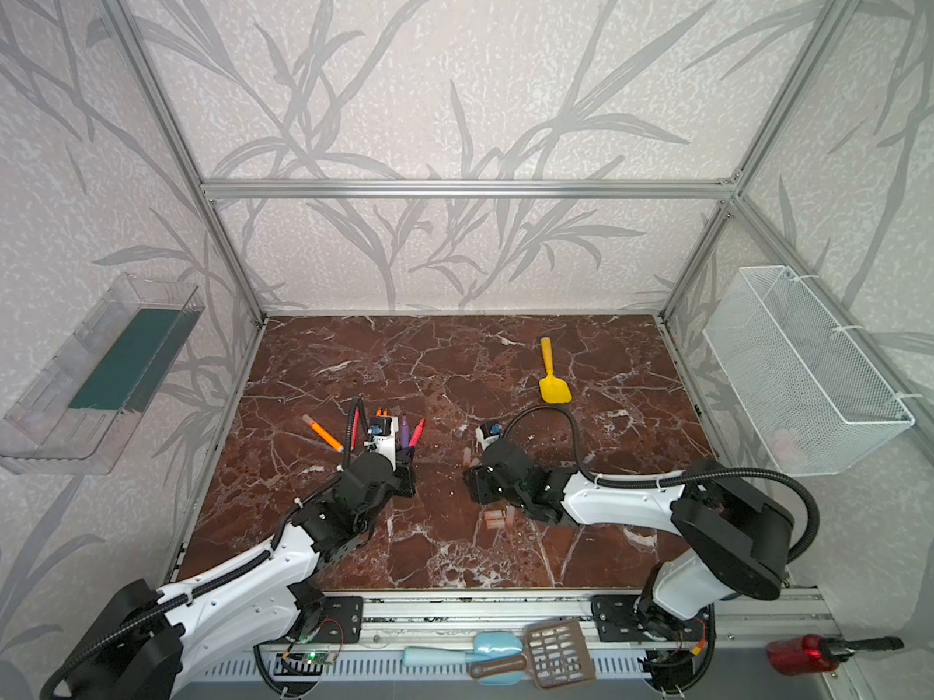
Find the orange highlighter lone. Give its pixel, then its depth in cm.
(335, 444), 96.7 cm
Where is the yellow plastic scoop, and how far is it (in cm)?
(553, 389), 106.1 cm
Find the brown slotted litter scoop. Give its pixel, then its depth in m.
(560, 643), 0.734 m
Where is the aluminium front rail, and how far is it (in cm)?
(428, 612), 76.5 cm
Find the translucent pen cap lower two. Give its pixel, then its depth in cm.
(495, 518), 87.0 cm
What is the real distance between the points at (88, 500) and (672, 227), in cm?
132.8
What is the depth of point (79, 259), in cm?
67.0
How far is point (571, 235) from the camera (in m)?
1.094
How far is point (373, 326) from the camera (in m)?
1.214
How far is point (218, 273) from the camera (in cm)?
108.2
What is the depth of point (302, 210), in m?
1.031
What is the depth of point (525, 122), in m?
0.882
